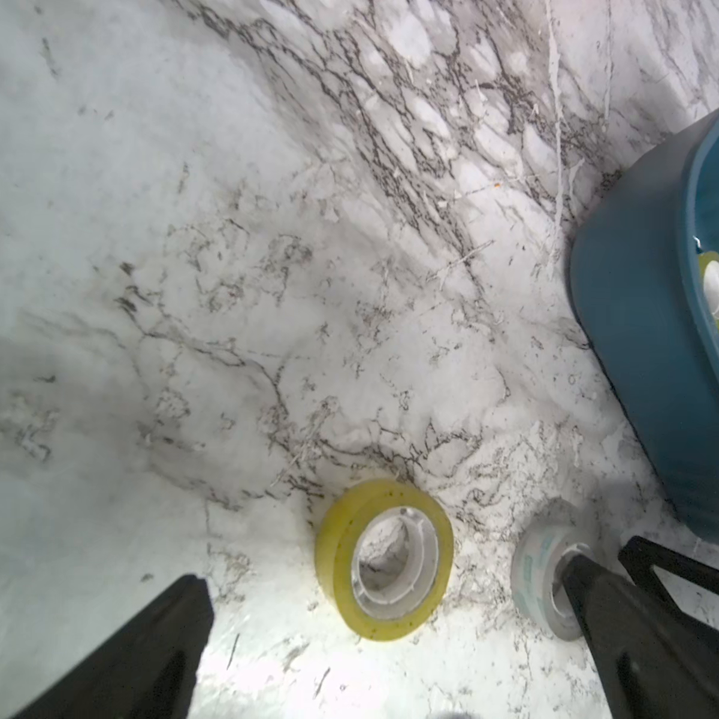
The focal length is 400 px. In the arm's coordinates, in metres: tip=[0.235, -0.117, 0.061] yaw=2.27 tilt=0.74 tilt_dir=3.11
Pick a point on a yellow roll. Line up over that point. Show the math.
Yellow roll: at (382, 612)
Going straight down, the gripper lands at: (329, 541)
Offset right in the image ≈ 0.019 m
Offset up in the image ≈ -0.025 m
Image right, in the arm's axes = (cos(yaw), sin(yaw)) = (cos(2.27), sin(2.27)) = (-0.644, 0.765)
Image up, in the arm's axes = (-sin(yaw), cos(yaw)) = (-0.765, -0.644)
Move = offset right * image right + offset up * image up = 0.019 * (-0.644, 0.765) + (-0.025) * (-0.765, -0.644) = (0.007, 0.031) m
New position = tip + move = (0.235, -0.117) + (0.007, 0.031) = (0.242, -0.086) m
Distance to move = sqrt(0.007^2 + 0.031^2) = 0.032 m
Lined up to begin with (within 0.02 m)? 0.032 >= 0.02, so no
